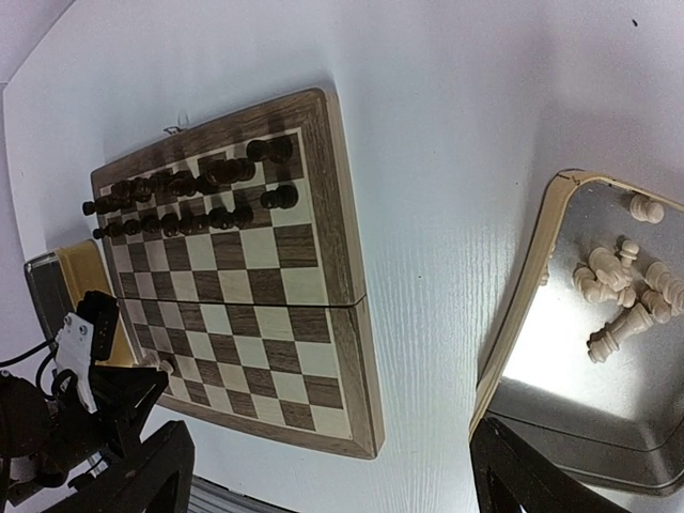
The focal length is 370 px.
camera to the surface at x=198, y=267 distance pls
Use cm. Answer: 29.4cm.
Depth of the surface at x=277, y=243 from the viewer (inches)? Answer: 10.0in.
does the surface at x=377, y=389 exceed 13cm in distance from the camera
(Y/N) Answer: Y.
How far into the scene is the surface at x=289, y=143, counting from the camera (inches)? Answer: 9.1in.
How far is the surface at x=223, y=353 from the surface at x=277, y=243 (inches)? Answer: 4.9in.
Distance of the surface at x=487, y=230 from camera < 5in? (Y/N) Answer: N.
